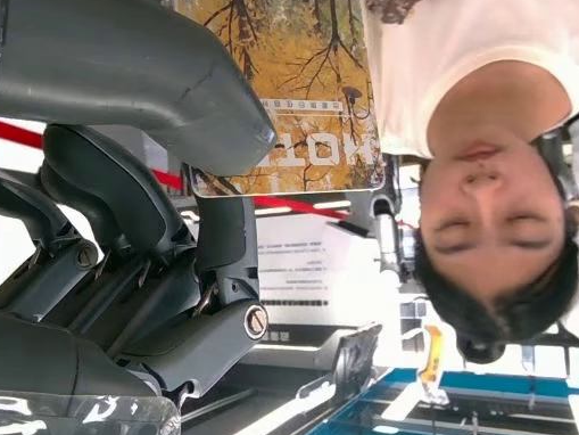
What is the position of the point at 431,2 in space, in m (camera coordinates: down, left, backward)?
(-0.272, -0.177, -0.655)

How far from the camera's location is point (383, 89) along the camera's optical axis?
27.98 inches

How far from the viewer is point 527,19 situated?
0.62m

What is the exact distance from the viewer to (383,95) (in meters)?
0.71

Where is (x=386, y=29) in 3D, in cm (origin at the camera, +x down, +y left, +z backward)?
(-25.4, -12.8, -69.1)

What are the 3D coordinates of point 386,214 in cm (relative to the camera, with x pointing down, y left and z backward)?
(-1.0, -37.8, -202.2)

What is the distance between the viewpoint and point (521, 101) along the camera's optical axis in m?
0.62

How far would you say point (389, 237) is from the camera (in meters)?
2.03

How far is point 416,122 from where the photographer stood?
2.271 feet

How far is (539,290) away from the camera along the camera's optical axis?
0.54m

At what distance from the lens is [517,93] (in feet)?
2.03

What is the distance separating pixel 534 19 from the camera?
618 mm
